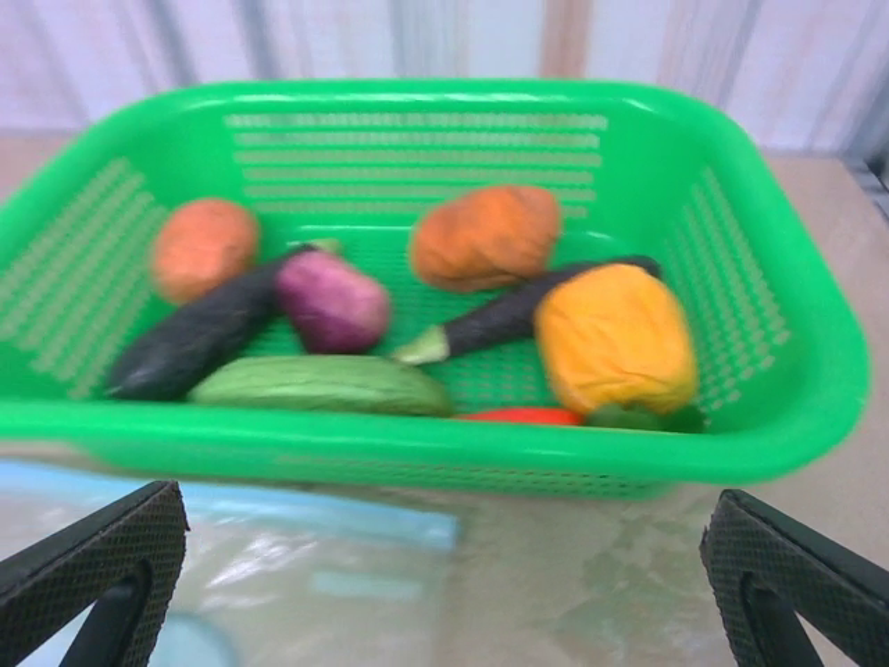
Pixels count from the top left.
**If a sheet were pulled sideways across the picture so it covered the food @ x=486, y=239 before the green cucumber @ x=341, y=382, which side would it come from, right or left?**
right

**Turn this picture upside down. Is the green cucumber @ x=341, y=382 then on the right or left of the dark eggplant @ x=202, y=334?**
left

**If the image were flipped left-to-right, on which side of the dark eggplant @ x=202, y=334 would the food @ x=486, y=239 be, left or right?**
left

